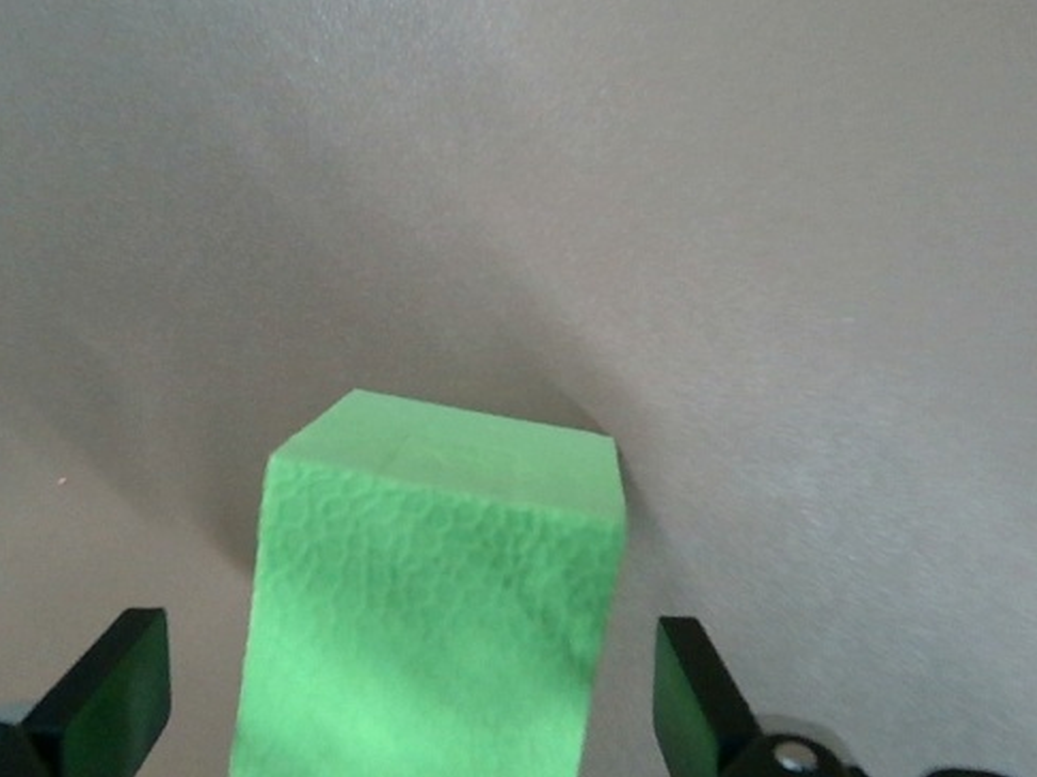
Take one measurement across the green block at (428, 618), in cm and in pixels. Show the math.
Real size ≈ 5.7 cm
Endpoints: (254, 587), (599, 649)
Size in pixels = √((599 − 254)² + (649 − 587)²) = 351 px
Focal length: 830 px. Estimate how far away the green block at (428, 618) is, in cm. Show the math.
Distance from the camera = focal length × real size ÷ size in pixels = 830 × 5.7 ÷ 351 = 13.5 cm
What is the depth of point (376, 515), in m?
0.134
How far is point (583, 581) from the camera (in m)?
0.132
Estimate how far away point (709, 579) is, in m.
0.190
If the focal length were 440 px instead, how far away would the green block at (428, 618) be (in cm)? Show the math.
Distance from the camera = focal length × real size ÷ size in pixels = 440 × 5.7 ÷ 351 = 7.1 cm
